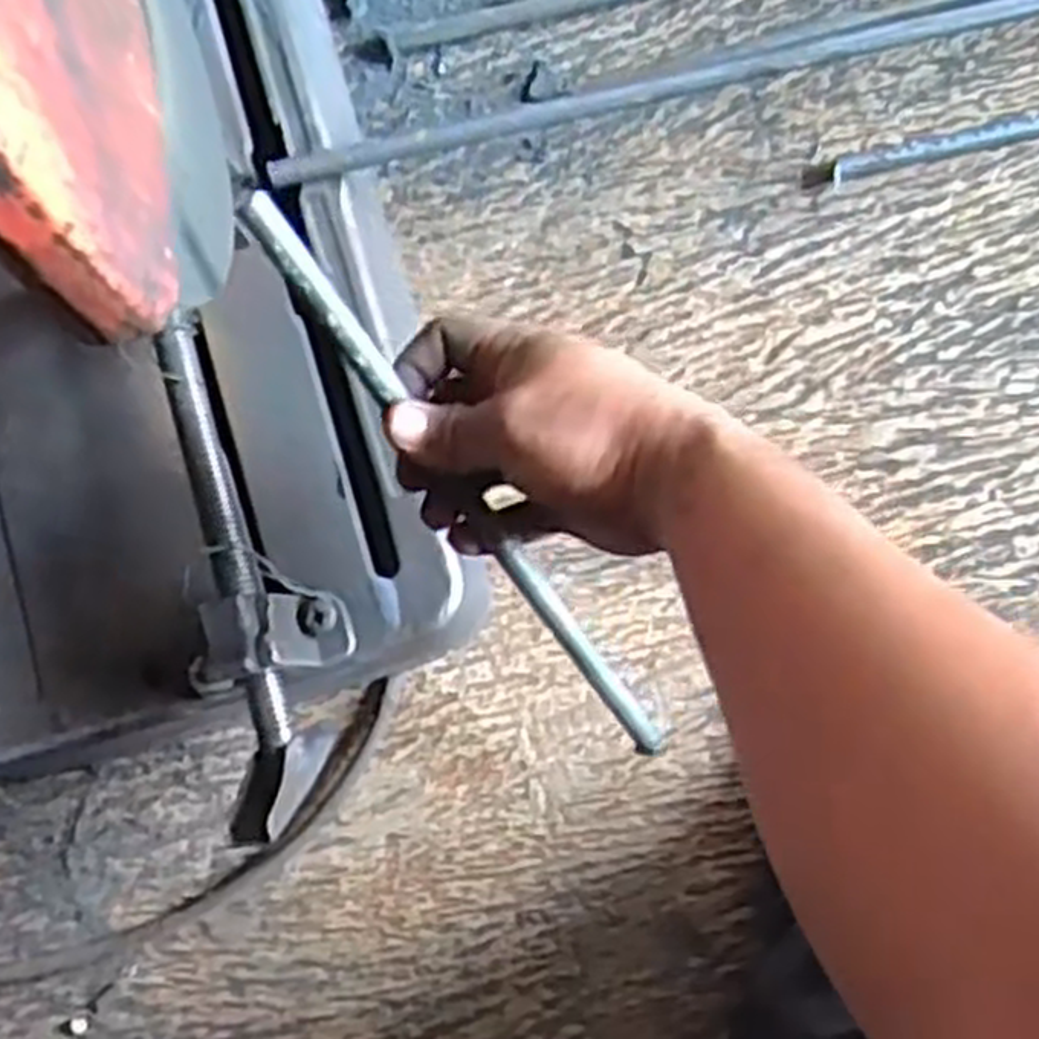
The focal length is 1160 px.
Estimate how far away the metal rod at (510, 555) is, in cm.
46.2
